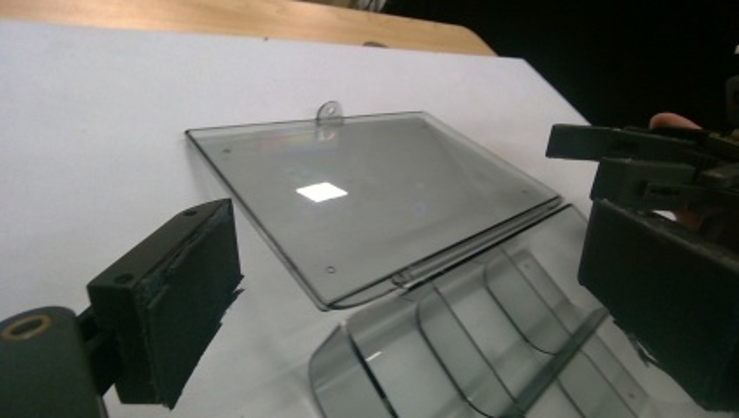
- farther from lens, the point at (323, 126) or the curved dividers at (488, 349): the point at (323, 126)
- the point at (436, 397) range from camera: 16.3 centimetres
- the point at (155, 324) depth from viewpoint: 6.5 centimetres
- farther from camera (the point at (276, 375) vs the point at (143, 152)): the point at (143, 152)
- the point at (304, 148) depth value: 22.4 centimetres
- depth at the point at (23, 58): 17.8 centimetres
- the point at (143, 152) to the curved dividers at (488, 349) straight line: 19.3 centimetres
